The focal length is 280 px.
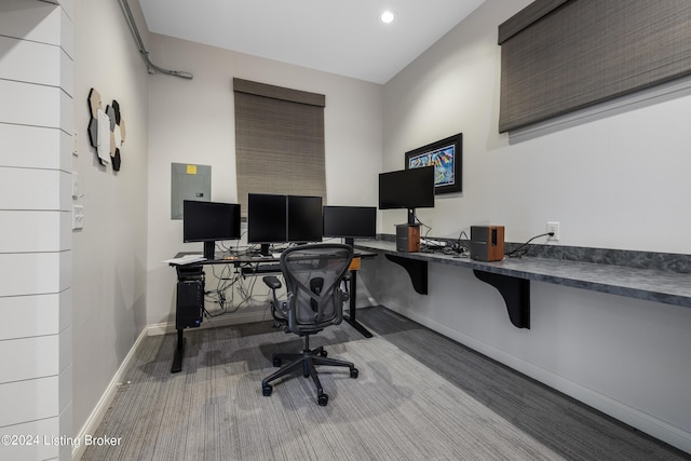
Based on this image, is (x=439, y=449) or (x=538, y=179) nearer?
(x=439, y=449)

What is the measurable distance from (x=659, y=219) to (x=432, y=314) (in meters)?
1.91

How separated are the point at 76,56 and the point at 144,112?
1.41 m

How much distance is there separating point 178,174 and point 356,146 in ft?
6.89

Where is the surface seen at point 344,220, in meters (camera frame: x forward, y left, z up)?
(3.11, 0.01, 0.11)

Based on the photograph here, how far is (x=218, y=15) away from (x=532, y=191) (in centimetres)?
304

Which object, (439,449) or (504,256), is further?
(504,256)

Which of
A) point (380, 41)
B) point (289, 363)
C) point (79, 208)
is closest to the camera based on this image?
point (79, 208)

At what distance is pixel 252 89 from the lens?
3.13 m

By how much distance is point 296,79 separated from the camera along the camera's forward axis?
338cm

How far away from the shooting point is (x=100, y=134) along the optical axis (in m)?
1.63

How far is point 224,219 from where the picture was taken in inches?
102

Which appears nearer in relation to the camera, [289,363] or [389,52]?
[289,363]

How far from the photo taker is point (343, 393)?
187cm

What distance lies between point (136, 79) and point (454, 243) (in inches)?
123

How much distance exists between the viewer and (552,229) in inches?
75.3

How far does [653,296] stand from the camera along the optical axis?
1.04m

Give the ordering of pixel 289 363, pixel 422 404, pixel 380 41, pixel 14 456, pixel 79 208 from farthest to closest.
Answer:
pixel 380 41 > pixel 289 363 > pixel 422 404 > pixel 79 208 > pixel 14 456

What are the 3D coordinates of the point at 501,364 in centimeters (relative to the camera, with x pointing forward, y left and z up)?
(224, -123, -106)

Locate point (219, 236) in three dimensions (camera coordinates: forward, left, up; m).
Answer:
(2.54, 1.13, -0.06)

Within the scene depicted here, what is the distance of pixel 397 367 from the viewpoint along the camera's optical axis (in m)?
2.20

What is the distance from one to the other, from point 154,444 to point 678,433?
2.63 meters

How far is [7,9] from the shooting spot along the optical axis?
918 mm
